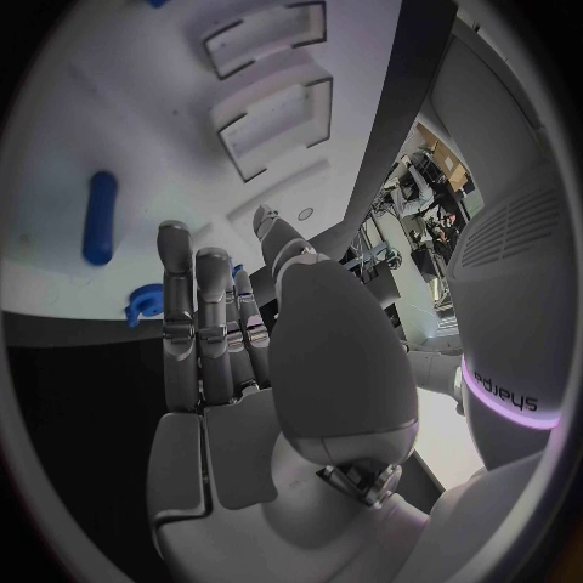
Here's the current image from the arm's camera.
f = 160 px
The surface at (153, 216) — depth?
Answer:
The camera is 9.5 centimeters from the surface at (153, 216).
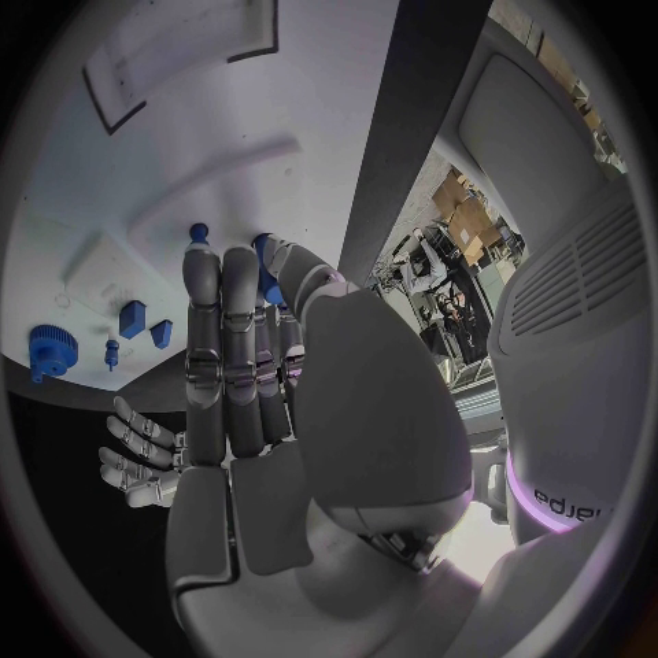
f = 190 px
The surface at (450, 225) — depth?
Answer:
The camera is 173.9 centimeters from the surface at (450, 225).
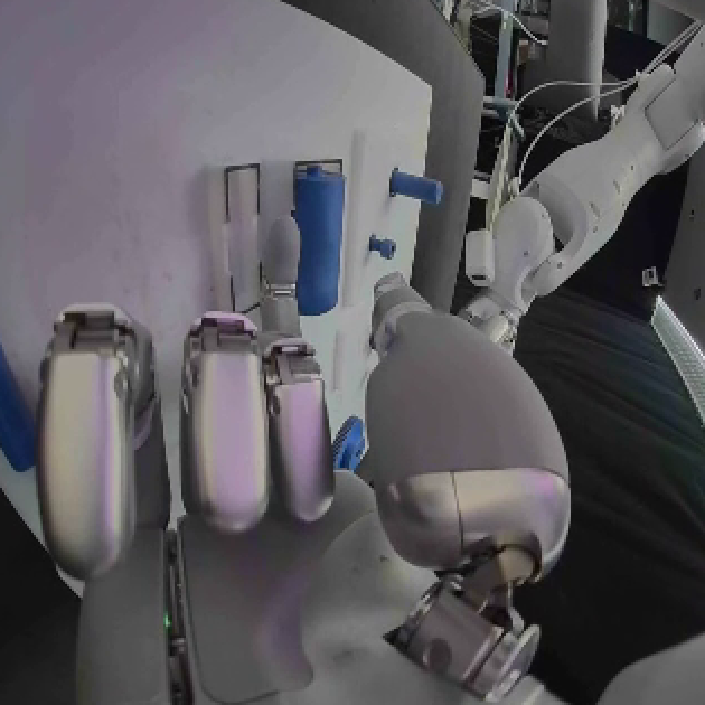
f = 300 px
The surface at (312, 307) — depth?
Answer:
The camera is 16.2 centimeters from the surface at (312, 307).
